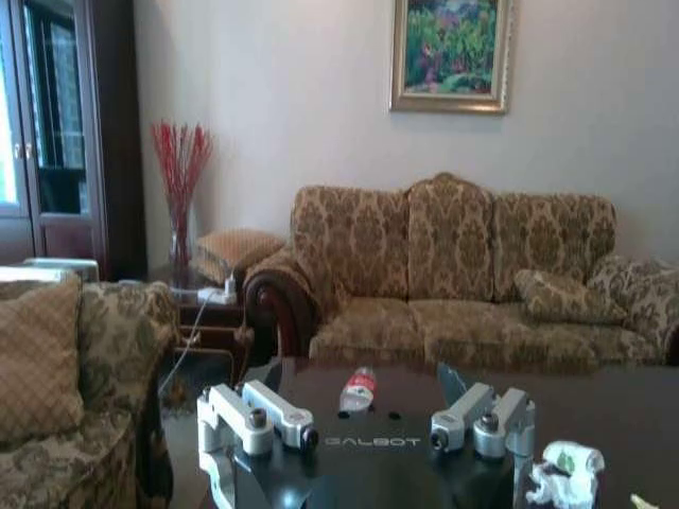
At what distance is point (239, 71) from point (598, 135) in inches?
98.82

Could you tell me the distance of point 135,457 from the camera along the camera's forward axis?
1056 millimetres

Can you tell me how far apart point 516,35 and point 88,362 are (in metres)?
2.69

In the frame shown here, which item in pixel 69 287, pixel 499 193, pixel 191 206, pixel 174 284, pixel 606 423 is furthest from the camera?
pixel 191 206

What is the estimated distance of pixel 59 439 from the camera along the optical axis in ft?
2.88

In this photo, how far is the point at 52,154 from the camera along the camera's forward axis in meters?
2.13

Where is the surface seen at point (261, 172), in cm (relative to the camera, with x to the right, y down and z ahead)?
(-59.3, -45.8, 245.6)

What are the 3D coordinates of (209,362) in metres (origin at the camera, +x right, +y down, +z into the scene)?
(-0.698, 0.406, 1.772)

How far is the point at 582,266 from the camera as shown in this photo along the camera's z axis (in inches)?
81.94

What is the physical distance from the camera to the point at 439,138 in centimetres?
240.1

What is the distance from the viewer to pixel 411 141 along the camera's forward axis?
7.907ft

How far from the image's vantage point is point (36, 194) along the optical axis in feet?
6.92

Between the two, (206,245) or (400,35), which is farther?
(400,35)

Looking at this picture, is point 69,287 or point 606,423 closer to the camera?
point 606,423

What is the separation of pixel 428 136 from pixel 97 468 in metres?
2.22

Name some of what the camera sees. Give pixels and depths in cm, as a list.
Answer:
- bottle [361,390]: 89.9 cm

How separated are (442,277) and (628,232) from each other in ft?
4.73

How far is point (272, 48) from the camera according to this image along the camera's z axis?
2365 millimetres
